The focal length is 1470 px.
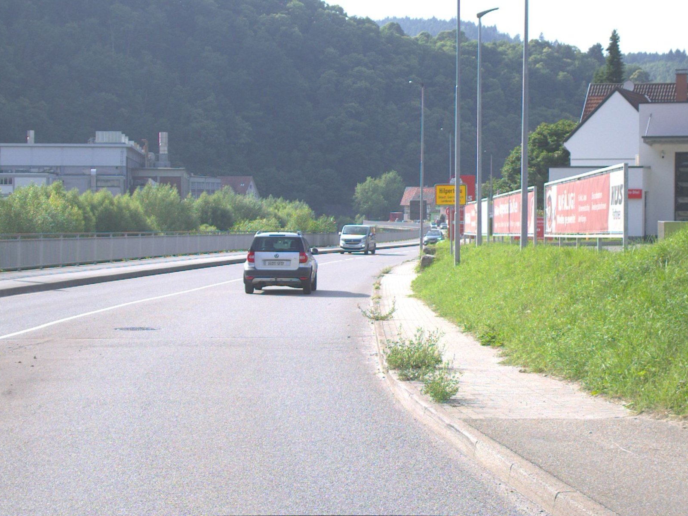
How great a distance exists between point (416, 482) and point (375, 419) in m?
3.33

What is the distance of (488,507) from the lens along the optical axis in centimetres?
840

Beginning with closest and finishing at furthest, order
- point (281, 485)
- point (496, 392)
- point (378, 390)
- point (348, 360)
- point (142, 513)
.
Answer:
point (142, 513) → point (281, 485) → point (496, 392) → point (378, 390) → point (348, 360)

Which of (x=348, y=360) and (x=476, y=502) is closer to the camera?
(x=476, y=502)

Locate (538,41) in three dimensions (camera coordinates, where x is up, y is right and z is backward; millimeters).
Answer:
(4144, 3745, -28435)

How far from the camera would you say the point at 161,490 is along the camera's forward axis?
29.6ft

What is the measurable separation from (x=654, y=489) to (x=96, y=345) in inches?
549

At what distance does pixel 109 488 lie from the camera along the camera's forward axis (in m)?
9.18

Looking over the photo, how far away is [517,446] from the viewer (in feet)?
32.3

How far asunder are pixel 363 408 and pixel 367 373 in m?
3.50

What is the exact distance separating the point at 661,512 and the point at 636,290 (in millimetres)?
9211

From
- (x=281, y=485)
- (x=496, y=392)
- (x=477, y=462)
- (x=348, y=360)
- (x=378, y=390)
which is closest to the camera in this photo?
(x=281, y=485)

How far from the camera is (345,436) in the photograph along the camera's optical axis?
11324 millimetres

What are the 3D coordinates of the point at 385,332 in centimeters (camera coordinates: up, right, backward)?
(-117, 65, -2334)

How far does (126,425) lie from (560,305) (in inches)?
324

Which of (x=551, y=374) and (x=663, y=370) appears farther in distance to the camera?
(x=551, y=374)

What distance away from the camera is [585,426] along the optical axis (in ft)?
36.3

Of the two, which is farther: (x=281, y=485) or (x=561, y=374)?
(x=561, y=374)

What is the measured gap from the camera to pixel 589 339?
1554cm

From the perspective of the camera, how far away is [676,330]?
44.1ft

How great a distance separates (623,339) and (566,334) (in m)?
2.13

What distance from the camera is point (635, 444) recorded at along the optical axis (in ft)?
32.2

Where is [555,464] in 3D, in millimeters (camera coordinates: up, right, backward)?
(-1256, 1298, -9049)
